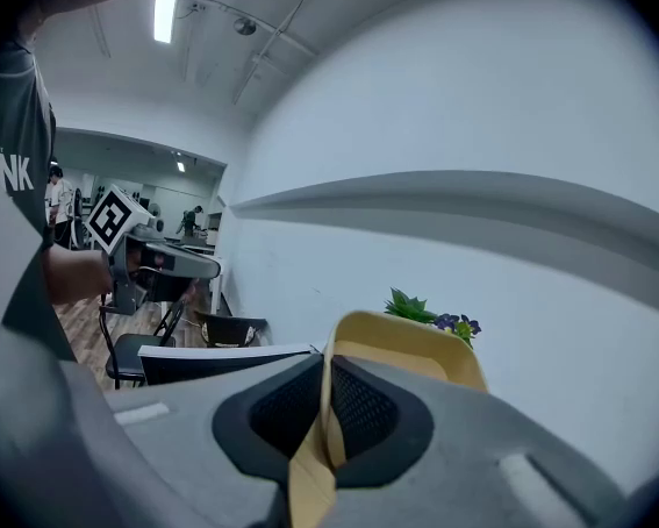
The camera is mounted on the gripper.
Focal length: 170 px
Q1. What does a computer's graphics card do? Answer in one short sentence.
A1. It produces the images that are shown on the screen.

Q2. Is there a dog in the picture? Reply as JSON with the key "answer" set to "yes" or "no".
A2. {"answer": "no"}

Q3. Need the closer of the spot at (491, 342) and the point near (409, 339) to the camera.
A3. The point near (409, 339).

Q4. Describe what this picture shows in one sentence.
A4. A gripper holds the edge of a tan object in a white-walled room, with green leaves and purple flowers behind it and a person on the left holding a device with a black-and-white marker on it.

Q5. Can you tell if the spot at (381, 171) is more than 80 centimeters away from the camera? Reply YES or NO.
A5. NO.

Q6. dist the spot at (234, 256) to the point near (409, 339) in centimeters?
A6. 252.7 centimeters.

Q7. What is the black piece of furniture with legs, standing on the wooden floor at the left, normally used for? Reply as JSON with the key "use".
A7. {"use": "sitting on"}

